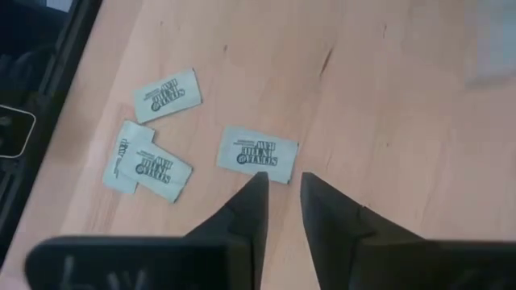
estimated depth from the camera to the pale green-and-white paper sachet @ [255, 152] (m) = 0.215
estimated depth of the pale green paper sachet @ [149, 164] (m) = 0.228
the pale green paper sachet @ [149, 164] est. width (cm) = 3.5
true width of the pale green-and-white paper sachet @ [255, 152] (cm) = 3.4
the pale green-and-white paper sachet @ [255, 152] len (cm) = 6.3
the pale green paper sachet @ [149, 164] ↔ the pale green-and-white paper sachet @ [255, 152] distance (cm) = 9.3
